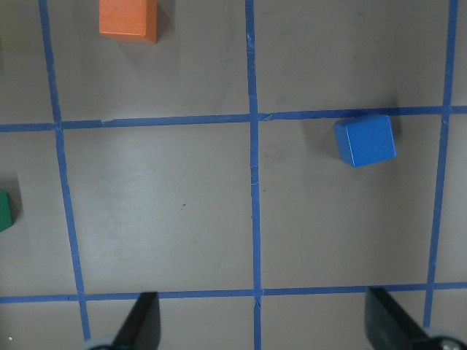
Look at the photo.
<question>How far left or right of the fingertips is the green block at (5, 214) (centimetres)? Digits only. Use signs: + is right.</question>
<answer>-30.9</answer>
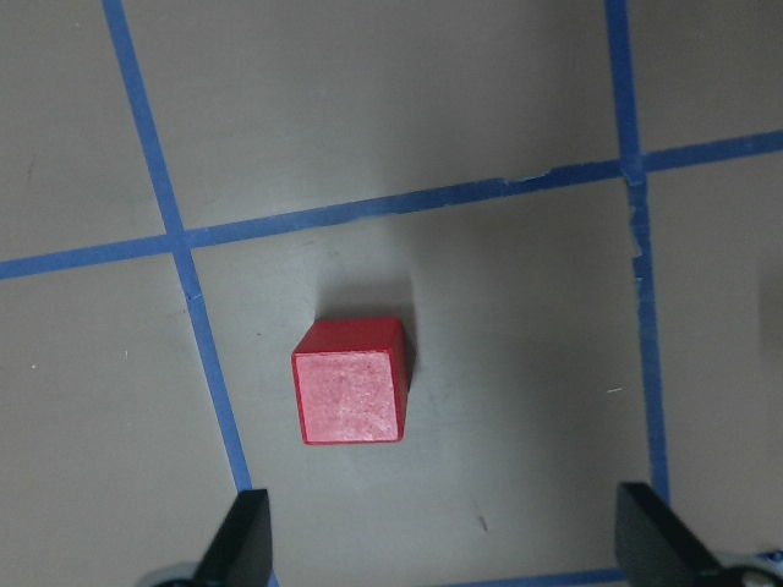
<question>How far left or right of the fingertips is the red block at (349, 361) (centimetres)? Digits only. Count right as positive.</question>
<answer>-3.4</answer>
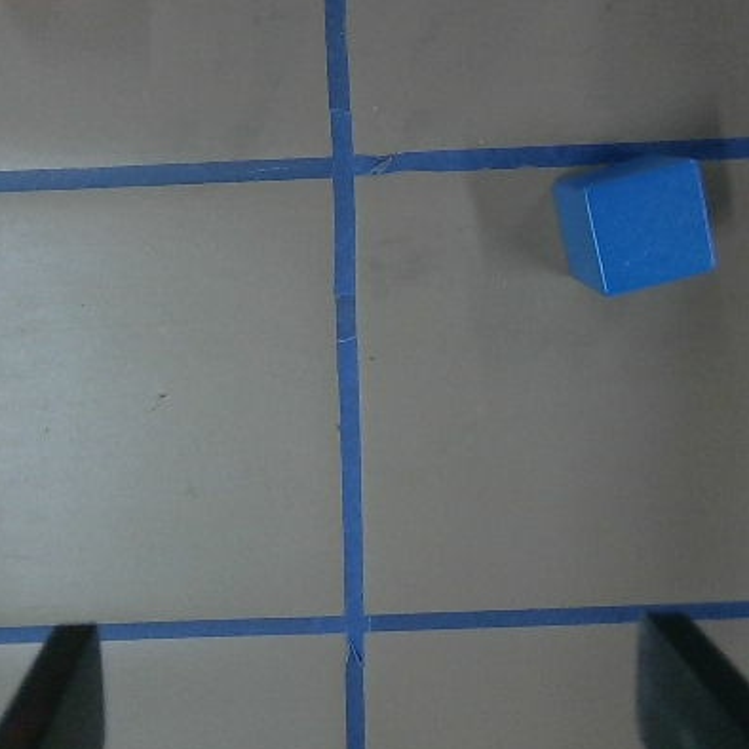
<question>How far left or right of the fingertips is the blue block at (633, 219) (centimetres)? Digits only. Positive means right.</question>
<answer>12.8</answer>
